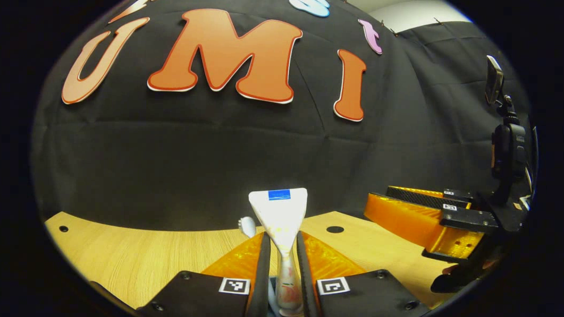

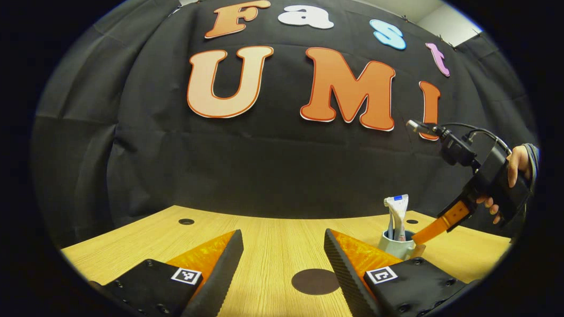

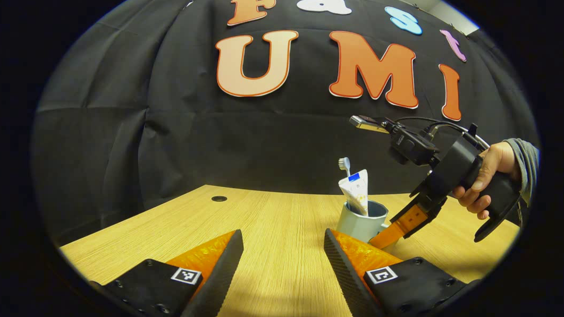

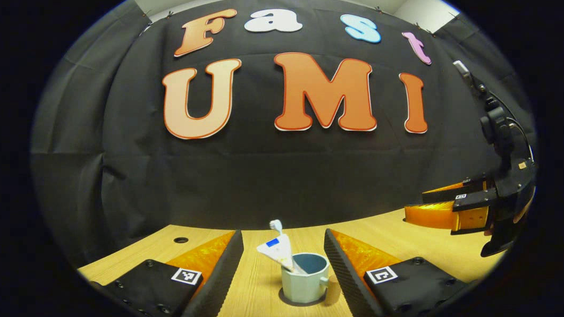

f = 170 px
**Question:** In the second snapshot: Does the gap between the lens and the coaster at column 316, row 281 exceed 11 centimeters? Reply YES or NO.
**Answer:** YES

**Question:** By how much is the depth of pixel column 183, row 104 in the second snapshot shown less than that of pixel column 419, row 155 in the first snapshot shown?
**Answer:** 20.5 centimeters

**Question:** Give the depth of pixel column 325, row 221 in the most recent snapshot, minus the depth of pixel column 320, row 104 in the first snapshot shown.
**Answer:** 9.2 centimeters

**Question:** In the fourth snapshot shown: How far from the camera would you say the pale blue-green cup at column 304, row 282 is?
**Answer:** around 19.7 centimeters

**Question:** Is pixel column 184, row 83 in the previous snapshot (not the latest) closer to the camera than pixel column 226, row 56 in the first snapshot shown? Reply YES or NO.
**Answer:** NO

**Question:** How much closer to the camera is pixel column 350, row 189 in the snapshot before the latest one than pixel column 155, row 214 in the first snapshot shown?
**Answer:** 9.6 centimeters

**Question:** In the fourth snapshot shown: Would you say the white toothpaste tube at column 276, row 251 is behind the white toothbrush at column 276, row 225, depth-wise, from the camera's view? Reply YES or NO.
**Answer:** NO

